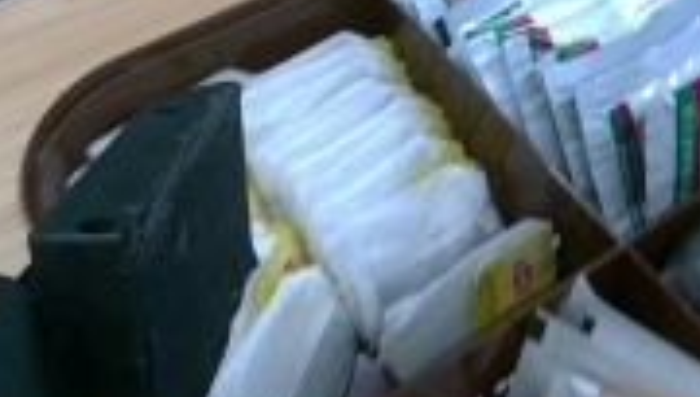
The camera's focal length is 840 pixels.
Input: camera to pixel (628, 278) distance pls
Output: Around 21.5 centimetres
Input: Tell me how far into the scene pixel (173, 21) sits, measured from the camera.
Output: Around 35.2 centimetres
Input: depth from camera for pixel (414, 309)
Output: Around 22.2 centimetres
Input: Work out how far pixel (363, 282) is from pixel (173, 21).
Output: Around 16.6 centimetres
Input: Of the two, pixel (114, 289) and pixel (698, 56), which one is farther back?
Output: Pixel (698, 56)
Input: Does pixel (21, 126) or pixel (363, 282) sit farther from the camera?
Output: Pixel (21, 126)
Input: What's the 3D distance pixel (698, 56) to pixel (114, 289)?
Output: Around 21.5 centimetres
